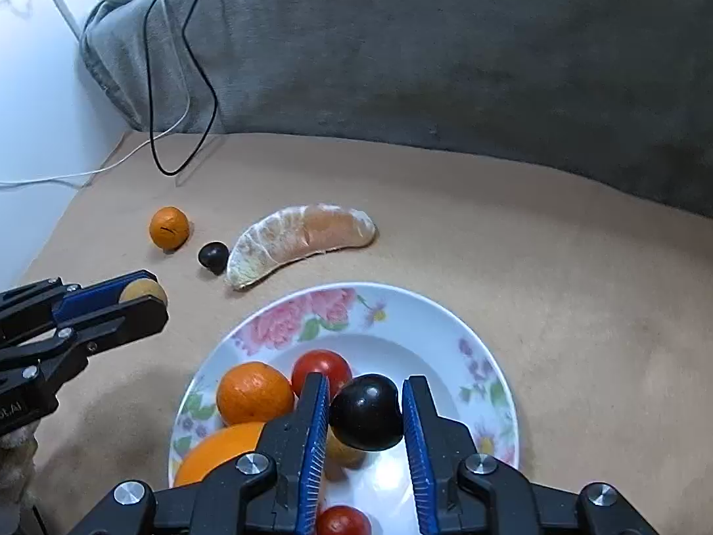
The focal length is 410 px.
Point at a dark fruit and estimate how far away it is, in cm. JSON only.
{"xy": [366, 413], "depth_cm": 11.2}
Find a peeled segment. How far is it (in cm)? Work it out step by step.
Pixel: (297, 232)
Edges: (228, 260), (364, 212)
Size in pixels = √((364 − 228)² + (260 − 212)²) = 144 px
Physical size ≈ 10.1 cm
Distance = focal length × physical size / size in pixels = 410 × 10.1 / 144 = 28.8 cm
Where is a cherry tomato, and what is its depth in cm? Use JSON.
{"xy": [344, 529], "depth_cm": 15.3}
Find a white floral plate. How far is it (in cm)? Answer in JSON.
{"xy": [388, 330], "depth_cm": 21.0}
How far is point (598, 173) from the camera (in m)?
0.24
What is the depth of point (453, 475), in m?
0.08
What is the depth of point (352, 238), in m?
0.27
